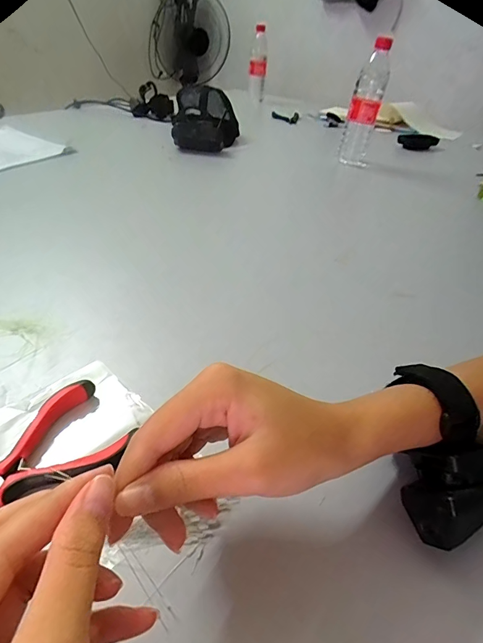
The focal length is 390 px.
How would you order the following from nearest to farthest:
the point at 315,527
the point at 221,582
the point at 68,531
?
the point at 68,531 → the point at 221,582 → the point at 315,527

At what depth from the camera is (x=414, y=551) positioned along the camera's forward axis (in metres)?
0.22

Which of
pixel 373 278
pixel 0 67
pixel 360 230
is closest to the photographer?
pixel 360 230

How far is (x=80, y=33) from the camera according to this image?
70.60 inches

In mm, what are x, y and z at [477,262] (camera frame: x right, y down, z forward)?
(611, -153, 1009)

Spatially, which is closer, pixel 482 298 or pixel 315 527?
pixel 315 527

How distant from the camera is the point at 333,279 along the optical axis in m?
1.30

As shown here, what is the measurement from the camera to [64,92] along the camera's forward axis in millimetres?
1832

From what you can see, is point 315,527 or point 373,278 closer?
point 315,527

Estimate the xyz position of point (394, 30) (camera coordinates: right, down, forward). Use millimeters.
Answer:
(792, -1502, 2012)

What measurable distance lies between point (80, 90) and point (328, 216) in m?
1.50

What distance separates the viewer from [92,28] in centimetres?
181.0

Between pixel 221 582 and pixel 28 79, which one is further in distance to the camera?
pixel 28 79

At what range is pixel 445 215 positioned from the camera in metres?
0.86

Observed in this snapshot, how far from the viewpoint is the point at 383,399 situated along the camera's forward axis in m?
0.21

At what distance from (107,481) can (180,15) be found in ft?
8.95

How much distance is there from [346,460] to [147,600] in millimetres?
122

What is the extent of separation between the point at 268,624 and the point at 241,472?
0.313ft

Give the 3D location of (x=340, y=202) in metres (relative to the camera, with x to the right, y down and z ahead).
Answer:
(0.269, -0.325, 1.065)

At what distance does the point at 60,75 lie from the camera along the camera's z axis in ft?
5.90

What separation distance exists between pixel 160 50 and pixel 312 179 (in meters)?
1.86

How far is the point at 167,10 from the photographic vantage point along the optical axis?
217.0 cm

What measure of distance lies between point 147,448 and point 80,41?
2.24 meters
